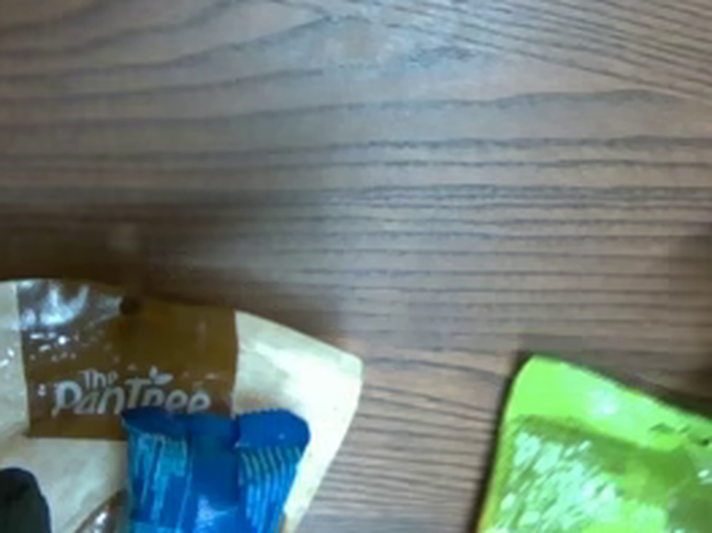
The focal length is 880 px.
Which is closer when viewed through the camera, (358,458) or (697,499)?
(358,458)

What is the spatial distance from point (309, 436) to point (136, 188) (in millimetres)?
106

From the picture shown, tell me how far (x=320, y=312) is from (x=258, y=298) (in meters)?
0.024

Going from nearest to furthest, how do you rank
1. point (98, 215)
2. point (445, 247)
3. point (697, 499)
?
1. point (98, 215)
2. point (445, 247)
3. point (697, 499)

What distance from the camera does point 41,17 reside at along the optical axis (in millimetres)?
307

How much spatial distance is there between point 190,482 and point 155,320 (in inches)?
2.46

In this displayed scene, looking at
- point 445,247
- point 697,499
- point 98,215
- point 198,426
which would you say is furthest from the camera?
point 697,499

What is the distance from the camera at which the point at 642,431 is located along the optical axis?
37.4cm

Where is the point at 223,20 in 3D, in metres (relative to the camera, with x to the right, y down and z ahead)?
(-0.045, -0.087, 0.315)

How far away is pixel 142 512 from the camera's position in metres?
0.288

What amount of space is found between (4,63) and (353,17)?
11.7 cm

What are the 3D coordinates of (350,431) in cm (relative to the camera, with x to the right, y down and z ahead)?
(-0.1, 6.5, 35.8)

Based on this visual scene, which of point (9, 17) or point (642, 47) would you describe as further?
point (642, 47)

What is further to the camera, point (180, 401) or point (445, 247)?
point (445, 247)

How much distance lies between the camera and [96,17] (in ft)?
1.013

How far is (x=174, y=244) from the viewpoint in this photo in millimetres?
331

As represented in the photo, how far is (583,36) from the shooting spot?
0.335 meters

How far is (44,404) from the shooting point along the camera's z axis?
0.317m

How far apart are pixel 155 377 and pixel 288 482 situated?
0.187ft

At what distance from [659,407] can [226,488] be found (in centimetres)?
19.4

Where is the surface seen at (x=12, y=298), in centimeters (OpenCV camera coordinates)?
(-11.2, 1.0, 31.4)

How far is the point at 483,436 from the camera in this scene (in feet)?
1.206

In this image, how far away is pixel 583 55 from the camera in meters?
0.337
